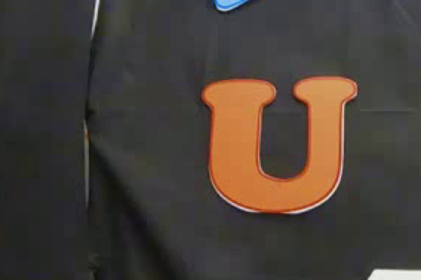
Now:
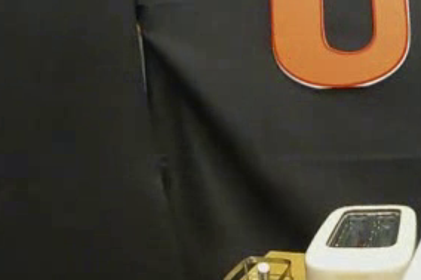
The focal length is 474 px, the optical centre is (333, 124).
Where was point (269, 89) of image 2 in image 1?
[202, 207]
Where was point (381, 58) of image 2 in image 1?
[312, 187]
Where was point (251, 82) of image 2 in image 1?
[186, 198]
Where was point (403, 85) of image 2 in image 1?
[333, 214]
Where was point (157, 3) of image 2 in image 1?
[106, 110]
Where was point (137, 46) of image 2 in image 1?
[83, 149]
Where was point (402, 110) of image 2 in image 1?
[330, 238]
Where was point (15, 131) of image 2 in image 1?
out of view
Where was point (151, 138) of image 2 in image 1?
[87, 237]
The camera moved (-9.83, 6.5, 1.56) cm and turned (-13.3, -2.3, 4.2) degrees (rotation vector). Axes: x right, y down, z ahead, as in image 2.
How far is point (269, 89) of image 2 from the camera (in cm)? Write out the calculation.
In image 1: (202, 207)
Lens distortion: too large to triangulate
Estimated depth ≈ 95.2 cm
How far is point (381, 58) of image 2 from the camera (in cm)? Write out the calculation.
In image 1: (312, 187)
Lens distortion: too large to triangulate
Estimated depth ≈ 91.8 cm
